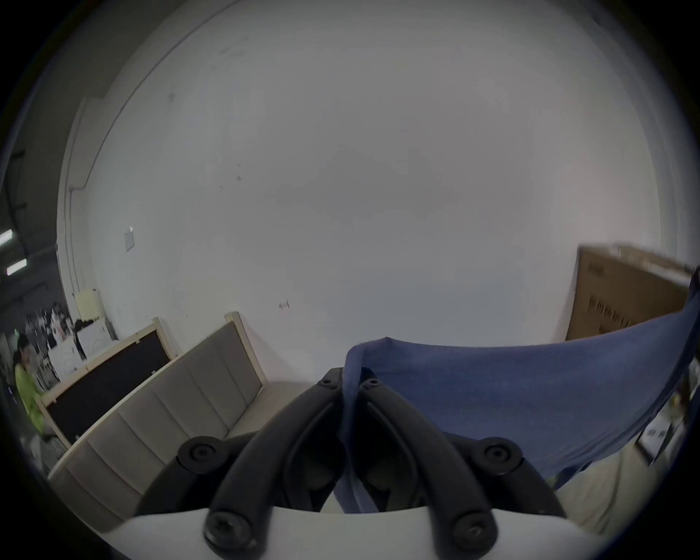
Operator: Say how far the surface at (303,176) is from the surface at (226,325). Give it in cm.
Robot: About 67.5 cm.
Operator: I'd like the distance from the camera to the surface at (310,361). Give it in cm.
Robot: About 85.8 cm.
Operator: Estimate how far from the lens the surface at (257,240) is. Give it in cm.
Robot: About 75.1 cm.
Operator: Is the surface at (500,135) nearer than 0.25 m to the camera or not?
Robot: No.
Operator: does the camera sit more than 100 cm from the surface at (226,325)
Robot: No.
